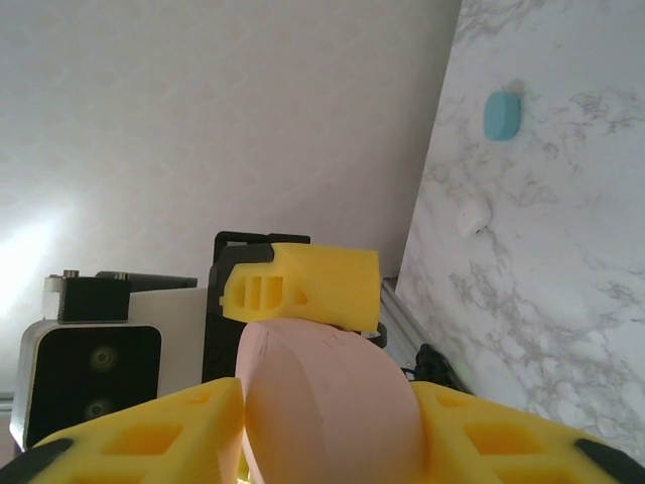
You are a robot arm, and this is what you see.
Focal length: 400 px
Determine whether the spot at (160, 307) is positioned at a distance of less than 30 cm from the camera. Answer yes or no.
yes

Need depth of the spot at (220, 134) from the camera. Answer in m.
0.658 m

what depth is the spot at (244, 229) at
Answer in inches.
28.5 in

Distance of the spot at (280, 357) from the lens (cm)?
8.1 cm

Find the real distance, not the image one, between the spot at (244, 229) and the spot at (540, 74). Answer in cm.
51.1 cm

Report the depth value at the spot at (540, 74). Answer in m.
0.445 m

